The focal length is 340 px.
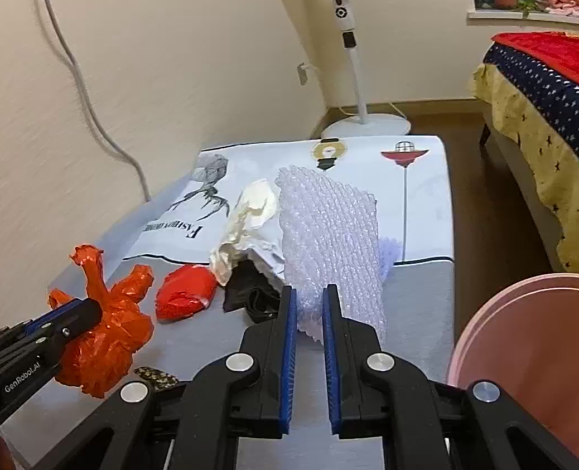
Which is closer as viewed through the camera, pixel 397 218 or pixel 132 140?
pixel 397 218

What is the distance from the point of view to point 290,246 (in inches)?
5.60

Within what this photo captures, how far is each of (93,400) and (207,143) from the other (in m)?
0.590

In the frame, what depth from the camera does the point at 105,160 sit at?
1.568 ft

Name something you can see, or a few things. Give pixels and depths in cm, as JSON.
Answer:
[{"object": "bubble wrap sheet", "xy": [331, 240], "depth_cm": 14.9}, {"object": "pink bin", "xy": [571, 382], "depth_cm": 28.8}]

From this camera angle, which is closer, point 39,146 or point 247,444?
point 247,444

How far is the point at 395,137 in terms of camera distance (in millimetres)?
563

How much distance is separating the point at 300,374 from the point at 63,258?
0.365 m

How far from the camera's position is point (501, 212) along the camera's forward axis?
0.899 meters

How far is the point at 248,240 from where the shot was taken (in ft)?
1.203

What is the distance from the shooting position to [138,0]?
482mm

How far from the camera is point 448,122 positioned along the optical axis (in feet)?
4.604

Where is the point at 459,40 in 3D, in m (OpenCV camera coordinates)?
(0.759, -0.865, 1.219)

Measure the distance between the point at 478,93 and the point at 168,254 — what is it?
109.7 cm

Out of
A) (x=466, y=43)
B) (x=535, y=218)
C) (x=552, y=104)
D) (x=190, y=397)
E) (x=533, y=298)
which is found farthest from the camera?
(x=466, y=43)

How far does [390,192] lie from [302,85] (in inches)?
40.24

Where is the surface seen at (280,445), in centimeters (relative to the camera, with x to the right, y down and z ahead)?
(-0.9, 16.2, 22.9)

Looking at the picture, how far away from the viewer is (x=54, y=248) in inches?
15.60
